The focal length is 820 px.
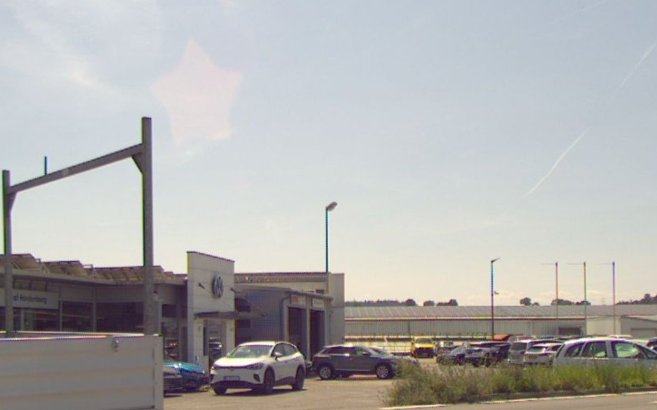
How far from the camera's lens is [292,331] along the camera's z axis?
52.4 metres

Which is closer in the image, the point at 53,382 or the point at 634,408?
the point at 53,382

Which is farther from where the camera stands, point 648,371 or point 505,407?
point 648,371

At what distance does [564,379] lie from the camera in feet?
60.6

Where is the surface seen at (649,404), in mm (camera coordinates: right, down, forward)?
(5734, 3467, 15037)

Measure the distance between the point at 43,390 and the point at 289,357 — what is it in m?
23.6

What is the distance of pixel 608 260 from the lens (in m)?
72.1

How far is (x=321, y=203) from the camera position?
53.4 m

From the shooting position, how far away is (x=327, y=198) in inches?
2078

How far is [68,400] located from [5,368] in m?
0.36

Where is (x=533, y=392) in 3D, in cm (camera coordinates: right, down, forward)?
(426, 378, 1737)

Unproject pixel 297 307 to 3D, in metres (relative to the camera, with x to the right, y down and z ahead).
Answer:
(-1.84, 5.66, 46.82)

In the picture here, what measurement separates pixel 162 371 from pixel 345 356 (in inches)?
1286

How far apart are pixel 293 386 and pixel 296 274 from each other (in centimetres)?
4633

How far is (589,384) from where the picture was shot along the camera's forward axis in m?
18.7

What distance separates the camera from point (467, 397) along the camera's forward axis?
15.9 m

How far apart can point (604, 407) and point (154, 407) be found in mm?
12225

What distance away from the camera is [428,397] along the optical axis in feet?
51.7

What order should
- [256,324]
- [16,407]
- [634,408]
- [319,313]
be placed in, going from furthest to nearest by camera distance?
[319,313] > [256,324] > [634,408] > [16,407]

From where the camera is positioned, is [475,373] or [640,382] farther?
[640,382]

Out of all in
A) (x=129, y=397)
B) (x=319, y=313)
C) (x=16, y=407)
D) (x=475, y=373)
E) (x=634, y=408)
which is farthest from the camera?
(x=319, y=313)

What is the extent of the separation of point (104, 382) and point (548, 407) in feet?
37.5

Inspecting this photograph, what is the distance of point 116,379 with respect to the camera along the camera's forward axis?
4.16 meters
